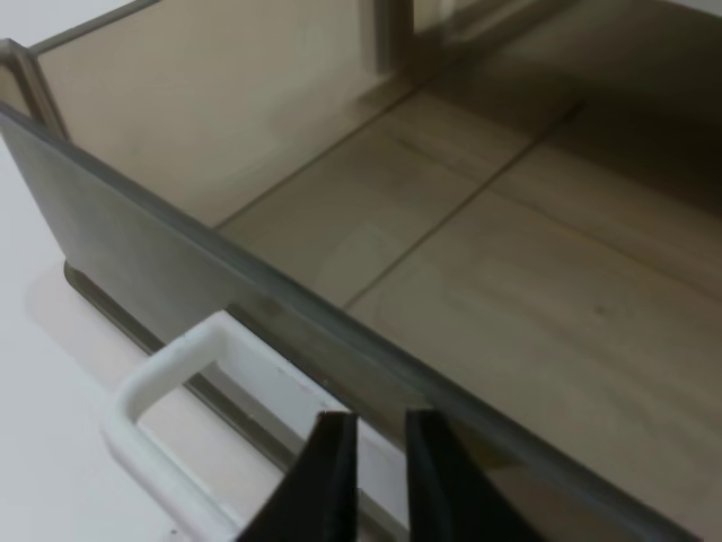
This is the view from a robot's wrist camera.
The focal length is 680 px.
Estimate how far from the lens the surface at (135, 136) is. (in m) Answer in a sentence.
The z-distance from the camera to the surface at (135, 136) is 0.24 m.
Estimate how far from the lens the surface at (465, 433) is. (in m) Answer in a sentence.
The z-distance from the camera to the surface at (465, 433) is 0.11 m.
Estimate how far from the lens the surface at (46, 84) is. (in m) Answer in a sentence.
The z-distance from the camera to the surface at (46, 84) is 0.21 m.
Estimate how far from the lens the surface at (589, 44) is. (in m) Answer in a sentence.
The z-distance from the camera to the surface at (589, 44) is 0.37 m.
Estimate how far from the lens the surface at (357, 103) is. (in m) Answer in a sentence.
The z-distance from the camera to the surface at (357, 103) is 0.32 m.
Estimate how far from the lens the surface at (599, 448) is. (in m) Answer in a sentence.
The z-distance from the camera to the surface at (599, 448) is 0.20 m.
